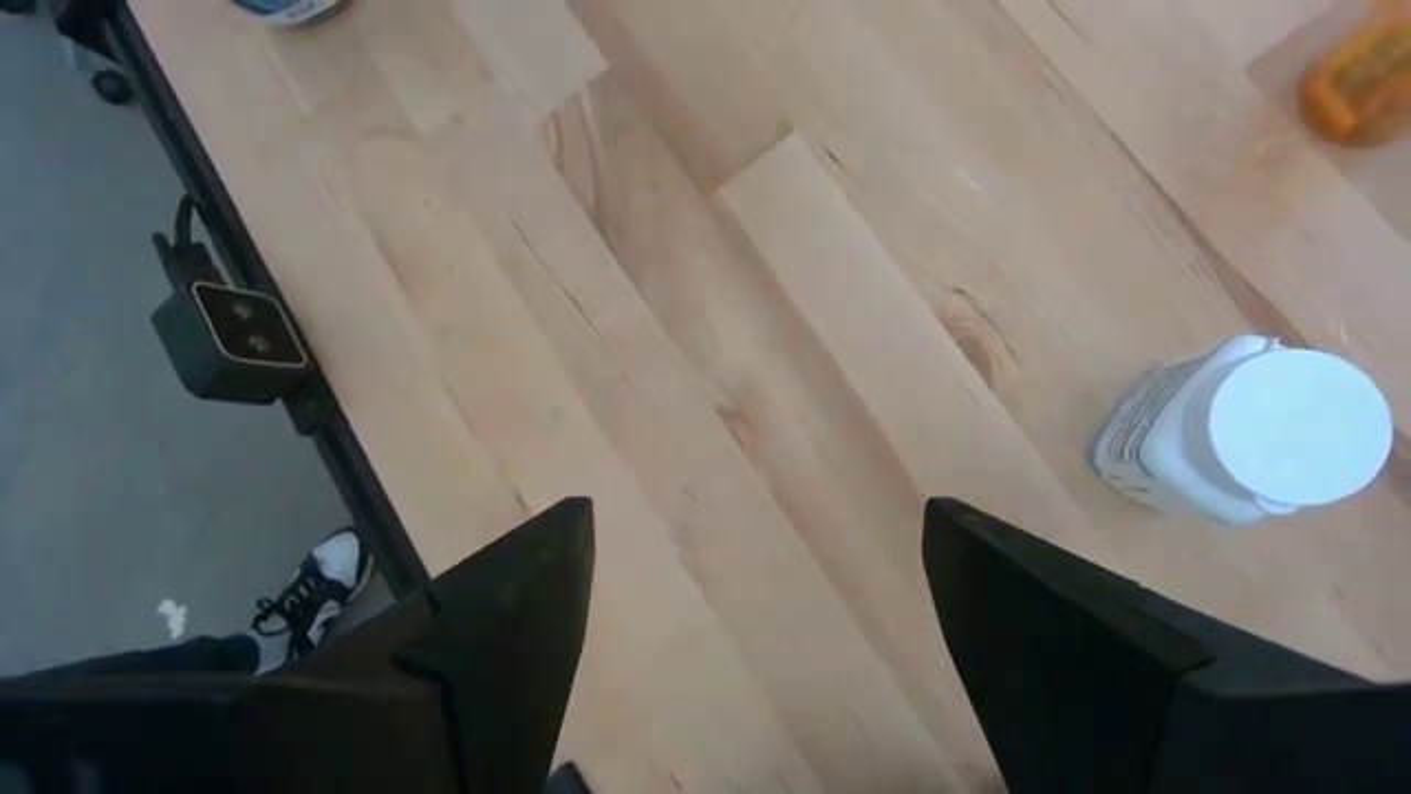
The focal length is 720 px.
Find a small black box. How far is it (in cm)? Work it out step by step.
Pixel: (223, 327)
Edges: (200, 281), (261, 402)
Apparent size = sqrt((261 - 200)**2 + (402 - 281)**2) = 136 px
Actual size ~ 5.7 cm
Distance = focal length * actual size / apparent size = 720 * 5.7 / 136 = 30.2 cm
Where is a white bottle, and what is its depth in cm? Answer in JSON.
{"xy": [1246, 433], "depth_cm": 17.7}
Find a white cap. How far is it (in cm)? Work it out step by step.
Pixel: (1301, 411)
Edges: (1300, 349), (1300, 506)
Apparent size = 506 - 349 = 157 px
Actual size ~ 3.8 cm
Distance = focal length * actual size / apparent size = 720 * 3.8 / 157 = 17.4 cm
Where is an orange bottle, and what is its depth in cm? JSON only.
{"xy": [1354, 91], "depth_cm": 23.4}
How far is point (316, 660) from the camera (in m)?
0.060
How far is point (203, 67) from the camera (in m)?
0.382
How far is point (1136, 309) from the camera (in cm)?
26.2
